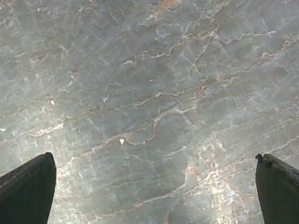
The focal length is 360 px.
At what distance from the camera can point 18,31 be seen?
35.7cm

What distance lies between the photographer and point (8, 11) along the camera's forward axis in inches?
14.04

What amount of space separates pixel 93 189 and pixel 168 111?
11.1 centimetres

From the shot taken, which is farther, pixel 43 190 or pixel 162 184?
pixel 162 184

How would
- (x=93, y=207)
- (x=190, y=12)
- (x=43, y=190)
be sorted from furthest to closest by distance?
(x=93, y=207)
(x=190, y=12)
(x=43, y=190)

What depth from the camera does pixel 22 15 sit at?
356 mm

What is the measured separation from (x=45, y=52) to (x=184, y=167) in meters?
0.180

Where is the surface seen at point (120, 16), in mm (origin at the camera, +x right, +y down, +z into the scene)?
(-29, -93, 349)

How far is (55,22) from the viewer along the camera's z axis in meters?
0.354

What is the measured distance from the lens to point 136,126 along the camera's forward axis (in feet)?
1.170

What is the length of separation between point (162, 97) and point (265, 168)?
0.736 ft

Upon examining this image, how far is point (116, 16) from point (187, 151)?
0.493 ft

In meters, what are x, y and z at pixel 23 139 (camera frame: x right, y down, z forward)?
(-0.129, 0.028, 0.366)

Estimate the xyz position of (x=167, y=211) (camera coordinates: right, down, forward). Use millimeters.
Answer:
(18, 102, 361)

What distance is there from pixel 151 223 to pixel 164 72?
155mm

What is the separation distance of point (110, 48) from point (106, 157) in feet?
0.358

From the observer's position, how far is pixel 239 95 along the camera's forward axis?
0.347 metres

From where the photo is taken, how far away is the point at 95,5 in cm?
35.0

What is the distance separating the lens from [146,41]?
34.9cm

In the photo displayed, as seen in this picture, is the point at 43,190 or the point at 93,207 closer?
the point at 43,190

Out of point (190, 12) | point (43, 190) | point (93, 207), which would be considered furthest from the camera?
point (93, 207)

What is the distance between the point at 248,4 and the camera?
33.9cm
